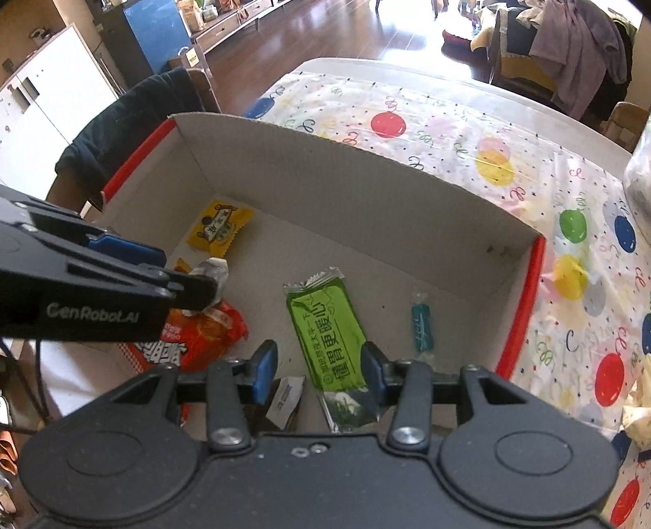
[request] Which is more close to camera, the yellow pack near (219, 226) or point (102, 129)?
[reply] the yellow pack near (219, 226)
[request] At what distance from the camera does point (227, 55) appear? Measure in cm.
[reply] 202.5 cm
[request] Say the depth of the green pack near (326, 325). Measure in cm.
[reply] 20.8 cm
[request] Let me check the distance from the green pack near (326, 325) to the yellow pack near (219, 226). Measure in cm.
[reply] 12.6 cm
[request] Need depth of point (286, 325) from the camera. Measure in cm.
[reply] 22.9 cm
[request] how far is it point (286, 325) to point (102, 129)
Measure in cm.
[reply] 46.4 cm
[request] Tell me the distance from the camera to point (310, 260). Measure in cm.
[reply] 25.0 cm
[request] Looking at this photo, what's the depth of point (155, 143)? Measure in cm.
[reply] 20.5 cm
